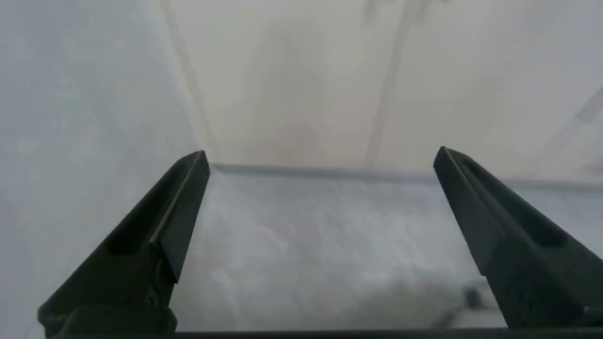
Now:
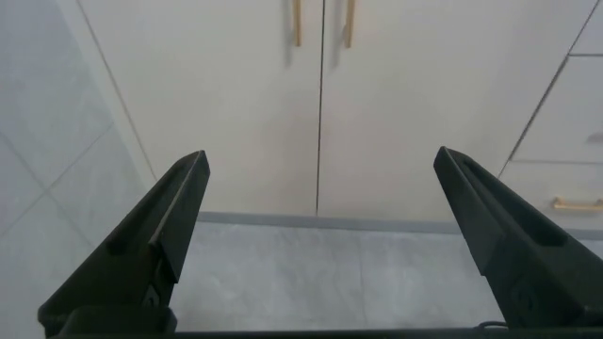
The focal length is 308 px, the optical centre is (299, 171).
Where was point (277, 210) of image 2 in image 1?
[331, 163]
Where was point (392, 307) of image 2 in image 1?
[437, 255]
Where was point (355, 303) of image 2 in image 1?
[403, 251]
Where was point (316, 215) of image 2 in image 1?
[364, 168]
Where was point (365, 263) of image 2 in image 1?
[410, 214]
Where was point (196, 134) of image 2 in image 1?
[263, 88]
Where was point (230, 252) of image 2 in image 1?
[280, 201]
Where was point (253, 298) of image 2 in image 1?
[308, 244]
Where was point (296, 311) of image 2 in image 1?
[348, 257]
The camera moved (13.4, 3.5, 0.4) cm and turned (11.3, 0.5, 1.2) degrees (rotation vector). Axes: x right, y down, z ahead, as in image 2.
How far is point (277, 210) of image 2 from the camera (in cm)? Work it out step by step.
Match in image 1: (331, 163)
Lens distortion: small
With the camera's turn undone = (331, 163) rotated by (-11.3, -0.5, -1.2) degrees = (329, 224)
Parallax in x = 329 - 277 = 52 px
Pixels from centre = 329 - 299 = 30 px
Depth = (focal length · move right - pixels from centre · move ahead) / parallax = (308 · 13.4 - 30 · 0.4) / 52 = (4127.2 - 12) / 52 = 4115.2 / 52 = 79.1 cm
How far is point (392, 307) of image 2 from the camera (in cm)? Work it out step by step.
Match in image 1: (437, 255)
Lens distortion: small
With the camera's turn undone = (437, 255) rotated by (-11.3, -0.5, -1.2) degrees = (447, 321)
Parallax in x = 447 - 392 = 55 px
Pixels from centre = 447 - 299 = 148 px
Depth = (focal length · move right - pixels from centre · move ahead) / parallax = (308 · 13.4 - 148 · 0.4) / 55 = (4127.2 - 59.2) / 55 = 4068 / 55 = 74.0 cm
